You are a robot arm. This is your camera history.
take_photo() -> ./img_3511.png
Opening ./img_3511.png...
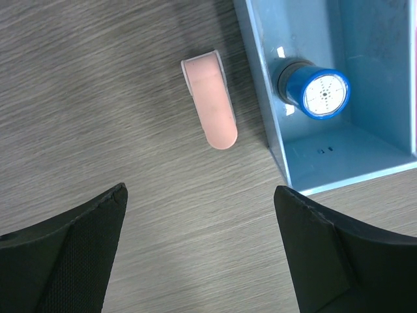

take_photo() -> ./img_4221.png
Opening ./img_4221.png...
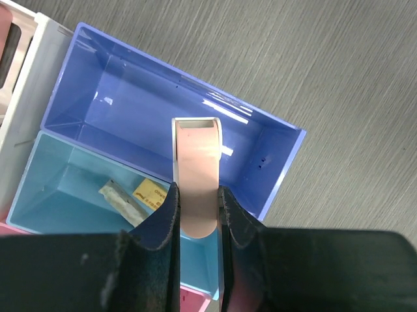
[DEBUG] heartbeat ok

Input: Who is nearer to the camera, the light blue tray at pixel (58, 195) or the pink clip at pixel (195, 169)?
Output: the pink clip
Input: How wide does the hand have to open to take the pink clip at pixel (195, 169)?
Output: 0.024 meters
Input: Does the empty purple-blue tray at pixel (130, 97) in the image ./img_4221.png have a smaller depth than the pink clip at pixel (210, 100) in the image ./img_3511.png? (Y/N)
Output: N
